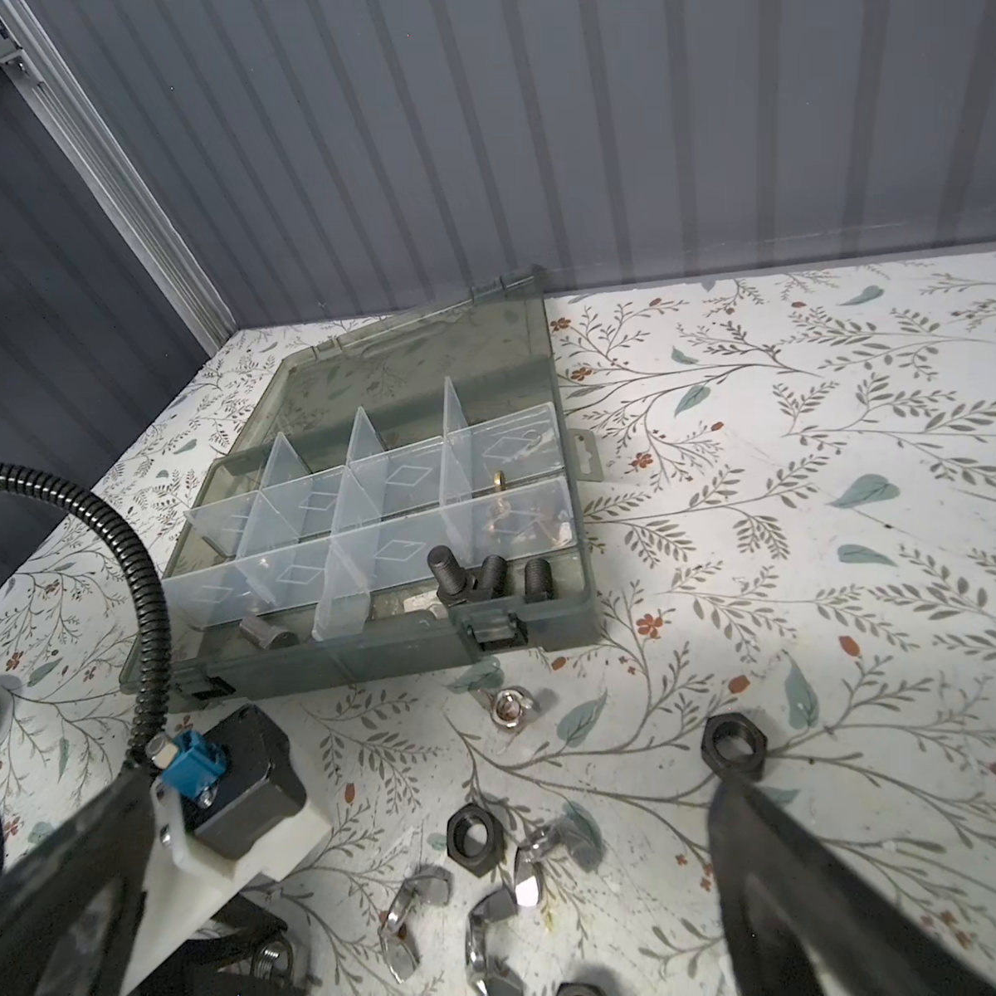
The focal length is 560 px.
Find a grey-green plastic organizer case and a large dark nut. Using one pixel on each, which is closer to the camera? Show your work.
Grey-green plastic organizer case: at (474, 458), depth ≈ 36.4 cm
Large dark nut: at (474, 856), depth ≈ 24.5 cm
Compare the depths: 24.5 < 36.4
Closer: large dark nut
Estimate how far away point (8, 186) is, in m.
0.641
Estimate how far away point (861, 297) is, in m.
0.385
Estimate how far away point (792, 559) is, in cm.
28.8
